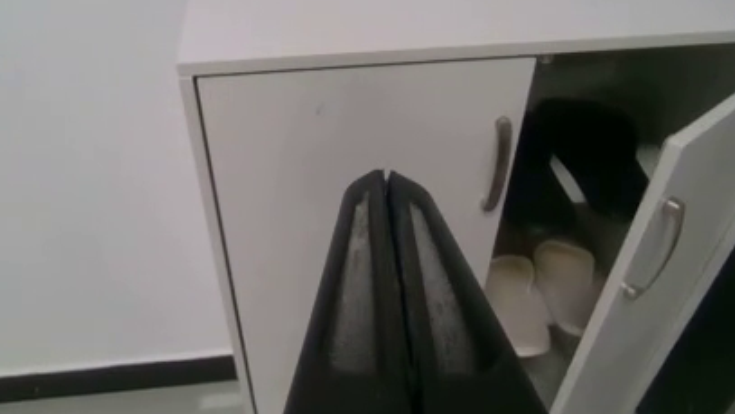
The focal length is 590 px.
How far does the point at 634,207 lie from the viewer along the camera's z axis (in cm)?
62.8

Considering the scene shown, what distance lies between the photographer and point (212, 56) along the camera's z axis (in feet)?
1.32

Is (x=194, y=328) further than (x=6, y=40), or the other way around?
(x=194, y=328)

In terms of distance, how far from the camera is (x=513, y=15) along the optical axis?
1.536 ft

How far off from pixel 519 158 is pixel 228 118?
0.36 meters

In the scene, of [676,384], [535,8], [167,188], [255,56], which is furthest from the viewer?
[676,384]

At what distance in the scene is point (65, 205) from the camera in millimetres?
794

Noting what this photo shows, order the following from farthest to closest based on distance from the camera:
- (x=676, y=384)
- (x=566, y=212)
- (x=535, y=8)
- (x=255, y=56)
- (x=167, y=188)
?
(x=676, y=384), (x=167, y=188), (x=566, y=212), (x=535, y=8), (x=255, y=56)

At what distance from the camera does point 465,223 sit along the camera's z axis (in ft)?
1.79

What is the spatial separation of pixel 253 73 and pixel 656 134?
0.52 meters

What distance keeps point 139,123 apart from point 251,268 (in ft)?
1.05

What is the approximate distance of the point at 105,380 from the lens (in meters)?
1.02

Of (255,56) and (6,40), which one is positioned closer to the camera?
(255,56)

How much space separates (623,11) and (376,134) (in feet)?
0.71

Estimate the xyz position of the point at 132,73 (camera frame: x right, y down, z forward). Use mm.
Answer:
(-278, -158, 696)

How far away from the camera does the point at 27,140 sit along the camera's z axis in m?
0.73

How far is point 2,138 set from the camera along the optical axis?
72.1 centimetres

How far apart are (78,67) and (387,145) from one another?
424mm

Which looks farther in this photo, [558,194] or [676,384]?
[676,384]

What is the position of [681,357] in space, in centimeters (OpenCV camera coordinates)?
(47.5, 22.8, 92.3)

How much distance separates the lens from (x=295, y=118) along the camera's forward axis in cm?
44.1

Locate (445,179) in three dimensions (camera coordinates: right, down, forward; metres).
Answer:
(0.065, -0.023, 0.510)

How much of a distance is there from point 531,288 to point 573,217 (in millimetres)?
224
